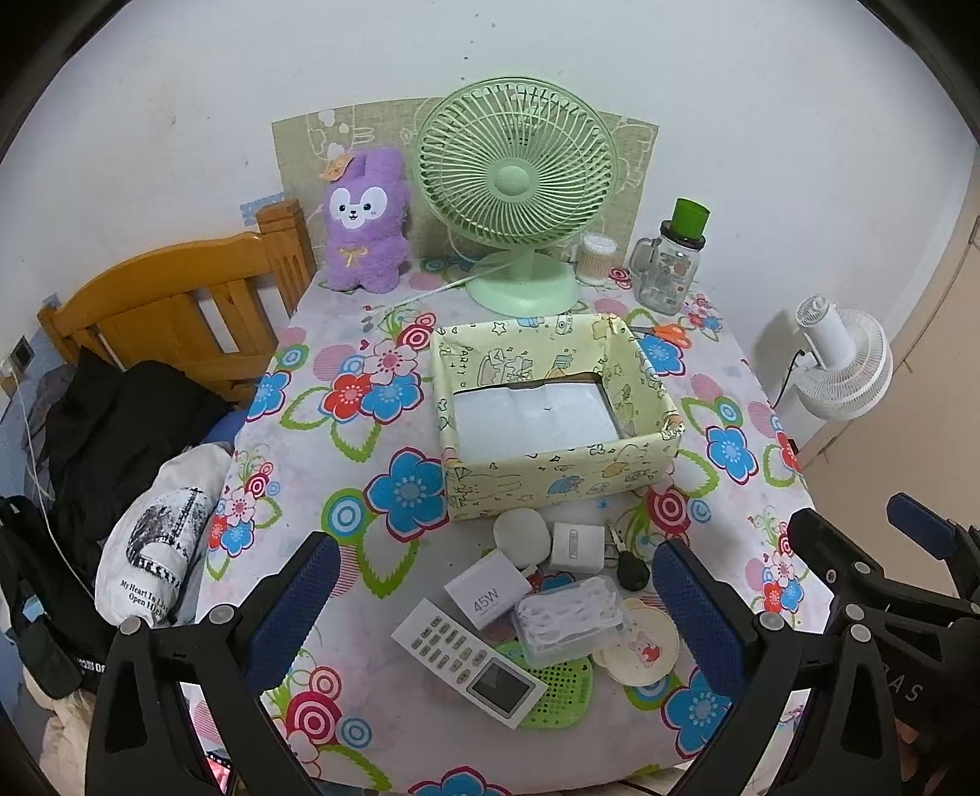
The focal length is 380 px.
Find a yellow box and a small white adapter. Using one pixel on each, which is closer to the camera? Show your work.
Yellow box: pixel (471, 357), depth: about 37.1 cm
Small white adapter: pixel (491, 587), depth: about 27.9 cm
Depths: 27.9 < 37.1
Closer: small white adapter
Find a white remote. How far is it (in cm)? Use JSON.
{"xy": [471, 667], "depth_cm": 24.0}
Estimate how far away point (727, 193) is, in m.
0.49
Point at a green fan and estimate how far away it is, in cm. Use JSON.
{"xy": [515, 161], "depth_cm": 30.1}
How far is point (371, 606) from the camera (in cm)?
28.5
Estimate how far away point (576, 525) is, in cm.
31.6
